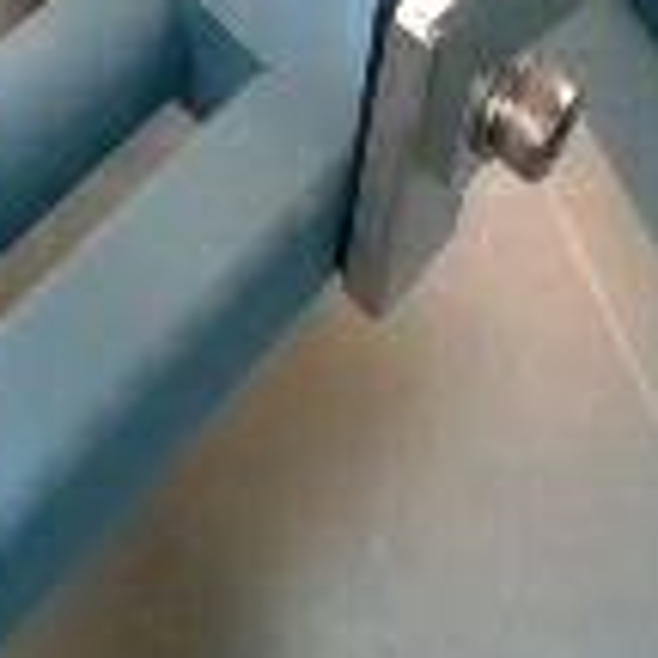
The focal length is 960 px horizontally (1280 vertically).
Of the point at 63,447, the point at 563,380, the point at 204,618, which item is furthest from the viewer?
the point at 563,380

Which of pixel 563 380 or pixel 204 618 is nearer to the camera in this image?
pixel 204 618

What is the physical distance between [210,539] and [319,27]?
10.0 cm

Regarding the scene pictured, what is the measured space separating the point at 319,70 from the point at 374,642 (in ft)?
0.341

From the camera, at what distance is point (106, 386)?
0.117m

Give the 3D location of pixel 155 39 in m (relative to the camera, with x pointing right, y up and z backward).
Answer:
(-0.028, 0.035, -0.150)

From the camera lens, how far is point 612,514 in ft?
0.767

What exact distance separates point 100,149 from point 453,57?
0.059 metres

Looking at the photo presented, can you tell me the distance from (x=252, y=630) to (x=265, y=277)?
9.4 cm

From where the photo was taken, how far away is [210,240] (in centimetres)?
12.9

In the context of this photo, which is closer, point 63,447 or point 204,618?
point 63,447

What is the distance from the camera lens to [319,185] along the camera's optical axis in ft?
0.444

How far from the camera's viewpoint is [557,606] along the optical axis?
0.221 meters

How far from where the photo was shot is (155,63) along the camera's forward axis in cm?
15.0

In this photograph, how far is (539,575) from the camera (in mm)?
224

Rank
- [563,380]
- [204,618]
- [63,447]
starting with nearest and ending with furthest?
[63,447] < [204,618] < [563,380]

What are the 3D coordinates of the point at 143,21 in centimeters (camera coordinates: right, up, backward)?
(-3.0, 3.7, -14.9)

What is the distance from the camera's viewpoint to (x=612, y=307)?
0.856ft

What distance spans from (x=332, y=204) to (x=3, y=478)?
54mm

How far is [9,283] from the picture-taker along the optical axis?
235 millimetres

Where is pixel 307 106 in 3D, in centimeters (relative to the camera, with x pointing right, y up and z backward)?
(-0.3, 2.4, -14.1)
